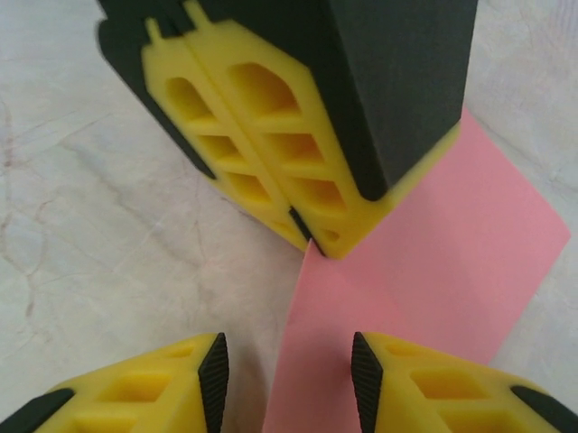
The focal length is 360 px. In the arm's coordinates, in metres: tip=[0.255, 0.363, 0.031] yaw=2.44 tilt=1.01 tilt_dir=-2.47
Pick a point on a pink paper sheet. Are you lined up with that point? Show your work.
Pink paper sheet: at (444, 277)
Going straight down, the gripper lands at: (283, 355)
Error right in the image ≈ 0.067 m
Error up in the image ≈ 0.032 m
Image right, in the arm's axes = (cos(yaw), sin(yaw)) = (cos(2.44), sin(2.44)) = (-0.764, 0.645)
Image up, in the arm's axes = (-sin(yaw), cos(yaw)) = (-0.645, -0.764)
Move = error right × image right + error up × image up = 0.067 × (-0.764, 0.645) + 0.032 × (-0.645, -0.764) = (-0.072, 0.019) m
Goal = tip + move = (0.255, 0.363) + (-0.072, 0.019) = (0.183, 0.382) m
Length of the move = √((-0.072)² + 0.019²) = 0.074 m
Lined up (within 0.02 m)? 0.074 ≥ 0.02, so no
